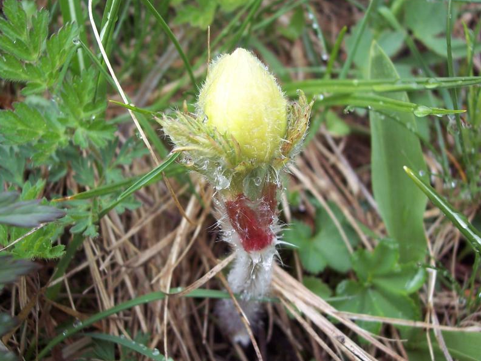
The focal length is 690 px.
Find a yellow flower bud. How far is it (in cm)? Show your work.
Location: (245, 104)
Edge pixels: (221, 57), (272, 157)
Size in pixels = √((272 − 221)² + (157 − 57)²) = 112 px
Physical size ≈ 2.3 cm
Distance from the camera = focal length × physical size / size in pixels = 690 × 2.3 / 112 = 14.2 cm
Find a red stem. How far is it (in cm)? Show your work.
Location: (254, 218)
Edge pixels: (250, 251), (267, 183)
Size in pixels = √((267 − 250)² + (251 − 183)²) = 70 px
Physical size ≈ 1.7 cm
Distance from the camera = focal length × physical size / size in pixels = 690 × 1.7 / 70 = 16.8 cm
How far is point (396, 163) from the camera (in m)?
0.21
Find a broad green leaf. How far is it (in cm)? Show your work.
Location: (390, 169)
Edge pixels: (378, 45), (410, 260)
Size in pixels = √((410 − 378)² + (260 − 45)²) = 217 px
Physical size ≈ 6.7 cm
Distance from the camera = focal length × physical size / size in pixels = 690 × 6.7 / 217 = 21.3 cm
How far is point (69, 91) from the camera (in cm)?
18.1
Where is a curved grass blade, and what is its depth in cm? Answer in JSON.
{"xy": [385, 85], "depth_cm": 20.2}
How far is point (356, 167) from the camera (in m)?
0.26
